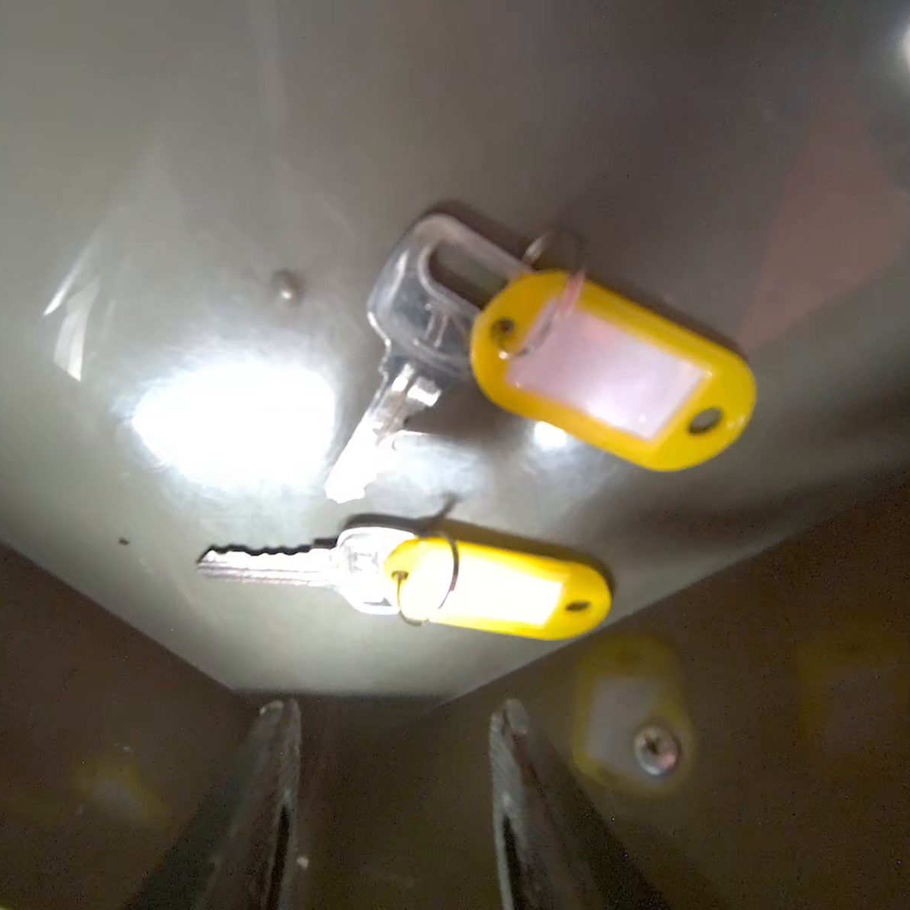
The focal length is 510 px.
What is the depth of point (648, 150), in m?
0.068
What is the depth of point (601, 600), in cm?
11.0
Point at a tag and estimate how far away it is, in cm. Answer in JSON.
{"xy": [581, 362], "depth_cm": 8.1}
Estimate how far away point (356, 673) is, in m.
0.133
